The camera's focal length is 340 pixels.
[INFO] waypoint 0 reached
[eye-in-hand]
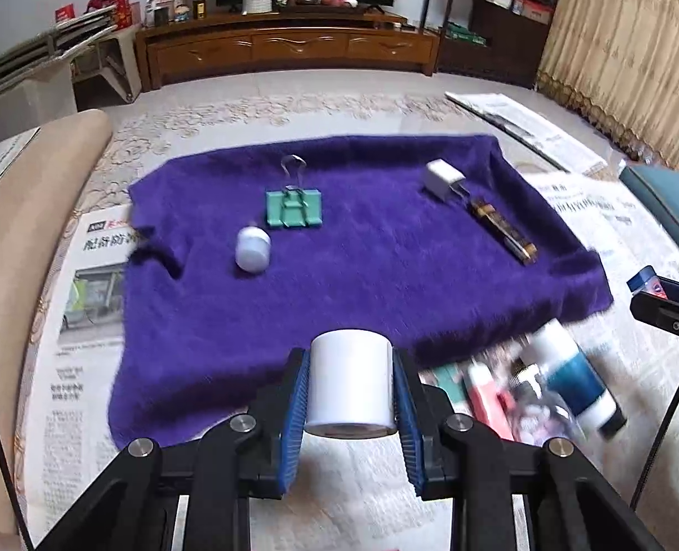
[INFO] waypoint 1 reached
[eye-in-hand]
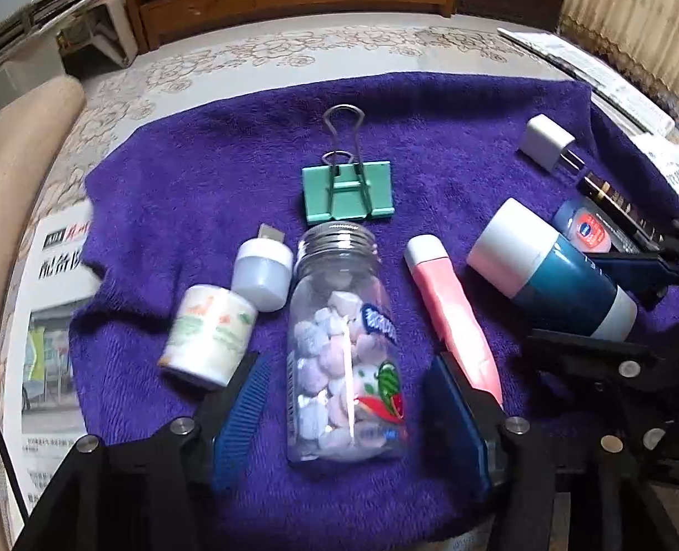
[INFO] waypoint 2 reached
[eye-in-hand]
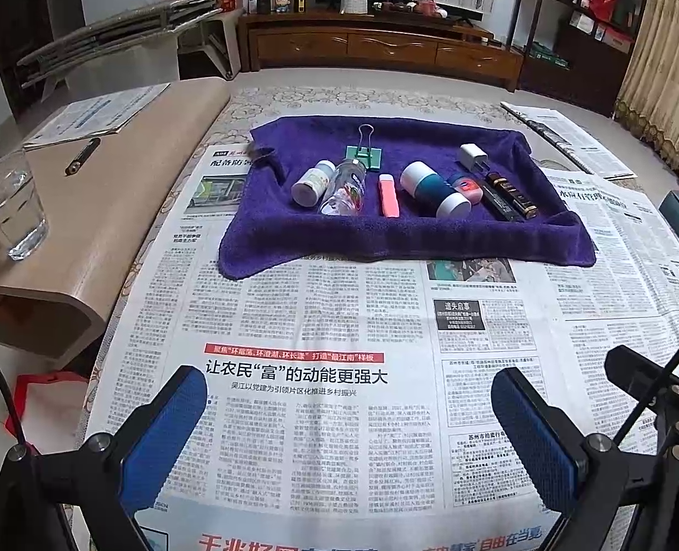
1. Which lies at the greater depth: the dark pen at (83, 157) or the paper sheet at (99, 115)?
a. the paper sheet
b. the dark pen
a
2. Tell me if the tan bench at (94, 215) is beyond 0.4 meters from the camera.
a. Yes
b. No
b
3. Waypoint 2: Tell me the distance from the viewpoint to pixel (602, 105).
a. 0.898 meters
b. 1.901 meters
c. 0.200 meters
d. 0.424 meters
b
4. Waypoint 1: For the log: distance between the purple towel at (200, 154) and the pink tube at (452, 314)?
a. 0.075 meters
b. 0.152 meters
b
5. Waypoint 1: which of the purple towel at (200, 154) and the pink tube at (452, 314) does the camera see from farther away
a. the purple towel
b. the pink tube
a
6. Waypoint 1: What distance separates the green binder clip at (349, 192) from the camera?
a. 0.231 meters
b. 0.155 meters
b
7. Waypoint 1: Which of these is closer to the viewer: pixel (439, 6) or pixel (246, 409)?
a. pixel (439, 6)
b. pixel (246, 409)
b
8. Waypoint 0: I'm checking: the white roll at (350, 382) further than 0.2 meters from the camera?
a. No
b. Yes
a
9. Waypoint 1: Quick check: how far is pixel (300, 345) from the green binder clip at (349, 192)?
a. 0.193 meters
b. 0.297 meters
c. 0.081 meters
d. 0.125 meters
c
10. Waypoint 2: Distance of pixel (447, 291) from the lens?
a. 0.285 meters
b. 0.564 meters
a
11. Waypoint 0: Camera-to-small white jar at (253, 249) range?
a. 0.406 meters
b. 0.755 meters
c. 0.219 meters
c
